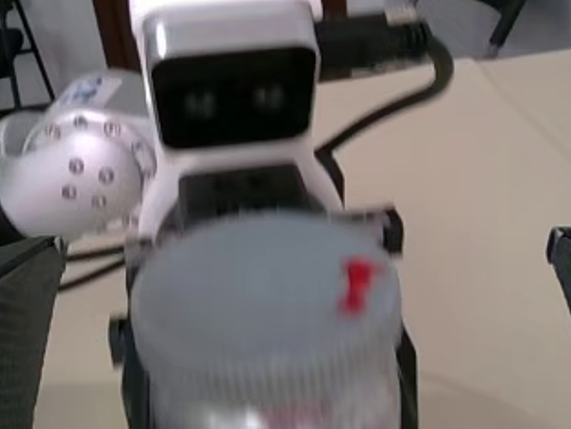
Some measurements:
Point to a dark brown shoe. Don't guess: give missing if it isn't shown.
missing
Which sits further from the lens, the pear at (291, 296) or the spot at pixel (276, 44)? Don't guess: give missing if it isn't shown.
missing
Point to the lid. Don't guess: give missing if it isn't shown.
(249, 287)
